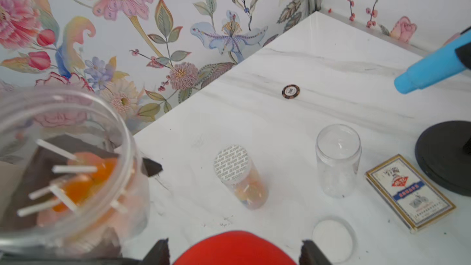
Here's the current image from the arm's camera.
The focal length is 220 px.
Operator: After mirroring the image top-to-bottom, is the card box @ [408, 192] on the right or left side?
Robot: right
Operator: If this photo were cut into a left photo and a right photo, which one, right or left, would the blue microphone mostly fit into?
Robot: right
